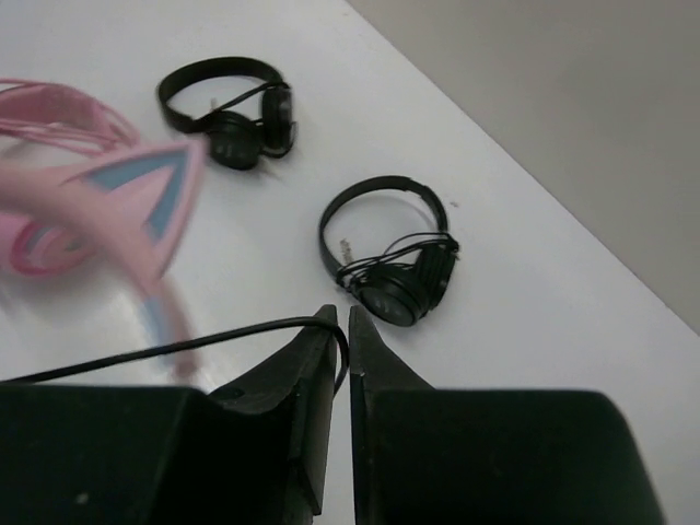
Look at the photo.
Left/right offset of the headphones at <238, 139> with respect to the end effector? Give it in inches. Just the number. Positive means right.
-4.9
